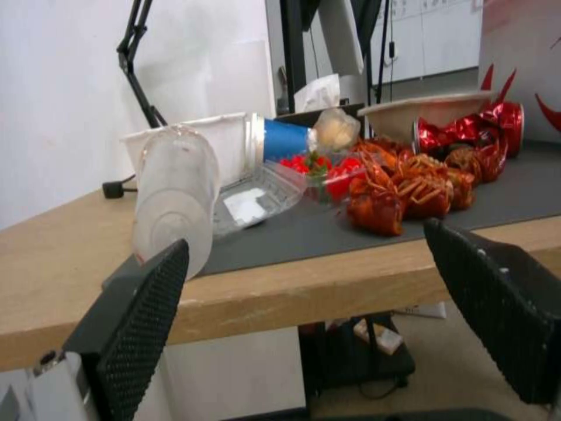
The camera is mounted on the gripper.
- Which object, pixel (x=473, y=370) or pixel (x=411, y=41), has more distance to the camera?
- Pixel (x=411, y=41) is deeper.
- Report the depth value at pixel (x=315, y=145).
- Depth: 49.7 centimeters.
- Check whether pixel (x=238, y=278) lies at a greater depth than pixel (x=321, y=377).
- No.
- Distance of pixel (x=87, y=290) from the lens?
- 23.9 centimeters.
- How far away does pixel (x=395, y=233) sit from the point where this was shot?
- Maybe 22.8 centimeters.
- Give the 3D distance separating pixel (x=411, y=41) and pixel (x=87, y=290).
- About 282.6 centimeters apart.
- For the log: distance between pixel (x=473, y=370) and pixel (x=315, y=145)?
- roughly 108.9 centimeters
